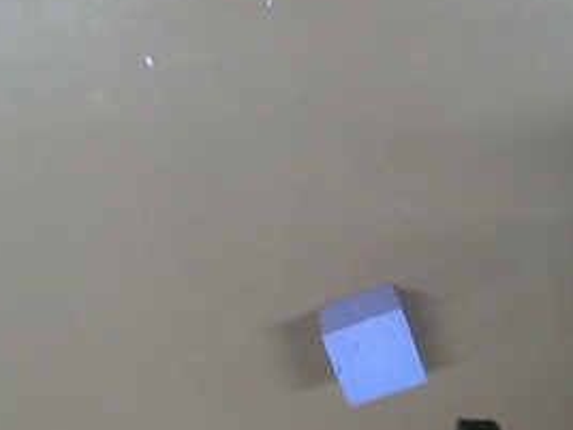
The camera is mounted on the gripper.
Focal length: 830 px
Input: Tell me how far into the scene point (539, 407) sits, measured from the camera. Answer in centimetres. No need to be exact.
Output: About 68 centimetres.
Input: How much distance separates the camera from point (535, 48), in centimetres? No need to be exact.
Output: 62 centimetres, roughly.
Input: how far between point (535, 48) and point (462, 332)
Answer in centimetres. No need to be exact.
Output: approx 23 centimetres
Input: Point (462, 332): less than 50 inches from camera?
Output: Yes.
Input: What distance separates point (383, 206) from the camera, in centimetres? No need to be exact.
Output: About 64 centimetres.
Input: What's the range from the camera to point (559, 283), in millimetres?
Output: It's roughly 656 millimetres from the lens.
